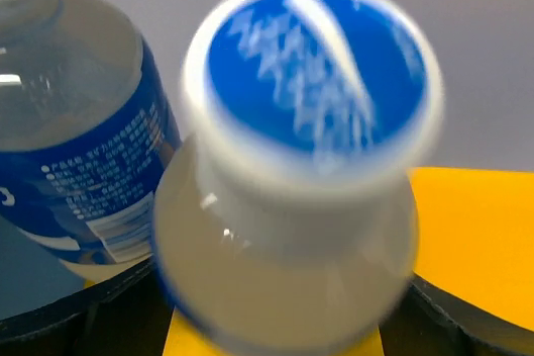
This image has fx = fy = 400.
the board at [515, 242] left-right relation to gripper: right
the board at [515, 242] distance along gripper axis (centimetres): 7.9
